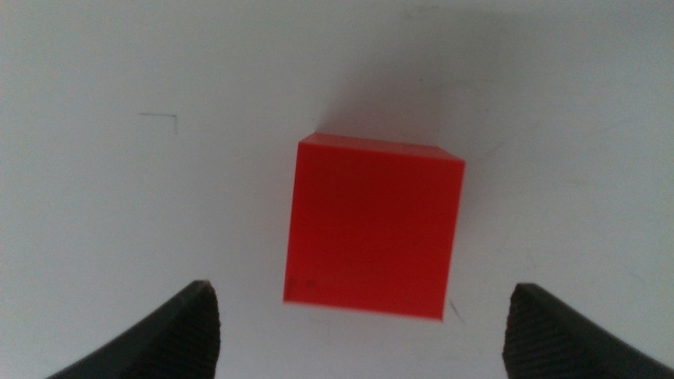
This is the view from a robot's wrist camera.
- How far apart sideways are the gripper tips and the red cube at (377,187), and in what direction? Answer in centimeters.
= 0.6 right
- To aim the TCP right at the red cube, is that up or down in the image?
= up
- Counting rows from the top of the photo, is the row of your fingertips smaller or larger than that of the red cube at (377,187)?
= larger
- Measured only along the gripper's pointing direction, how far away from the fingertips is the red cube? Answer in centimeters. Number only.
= 3.0
